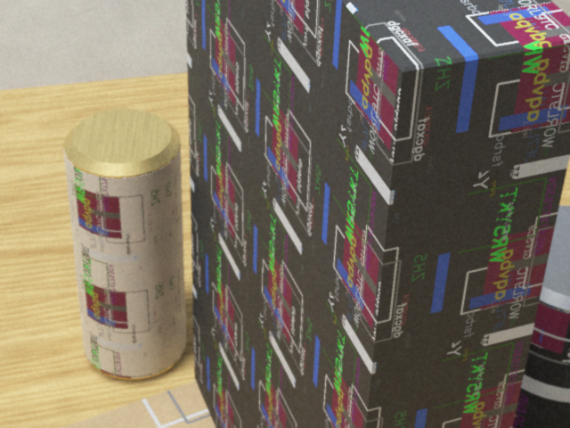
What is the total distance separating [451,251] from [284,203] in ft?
0.28

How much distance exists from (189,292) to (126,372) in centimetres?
7.7

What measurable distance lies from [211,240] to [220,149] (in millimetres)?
57

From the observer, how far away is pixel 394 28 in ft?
1.01

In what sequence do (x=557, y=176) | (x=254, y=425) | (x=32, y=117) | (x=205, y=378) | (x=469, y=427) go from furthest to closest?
(x=32, y=117) > (x=205, y=378) > (x=254, y=425) > (x=469, y=427) > (x=557, y=176)

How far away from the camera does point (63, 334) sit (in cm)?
63.5

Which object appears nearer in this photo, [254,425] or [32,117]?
[254,425]

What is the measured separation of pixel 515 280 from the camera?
1.162ft

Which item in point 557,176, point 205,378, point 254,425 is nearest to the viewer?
point 557,176

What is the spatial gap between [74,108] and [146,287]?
0.893ft

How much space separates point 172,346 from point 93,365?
0.04 m

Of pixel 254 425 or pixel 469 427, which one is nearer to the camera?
pixel 469 427

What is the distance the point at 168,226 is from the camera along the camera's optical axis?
1.834 ft

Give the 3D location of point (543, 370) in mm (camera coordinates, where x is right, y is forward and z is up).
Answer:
(113, 524, -68)

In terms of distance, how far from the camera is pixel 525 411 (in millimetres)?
542

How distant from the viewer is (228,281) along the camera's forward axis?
0.50 metres

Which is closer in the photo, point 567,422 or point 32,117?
point 567,422

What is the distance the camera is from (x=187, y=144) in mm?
779

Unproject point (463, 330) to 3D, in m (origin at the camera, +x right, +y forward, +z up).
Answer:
(0.053, 0.359, -0.035)

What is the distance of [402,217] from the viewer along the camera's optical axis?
322 mm

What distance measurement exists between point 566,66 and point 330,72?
0.218 feet

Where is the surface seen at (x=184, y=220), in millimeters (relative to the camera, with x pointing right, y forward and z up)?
(-60, 716, -4)

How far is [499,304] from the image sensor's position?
1.175 ft
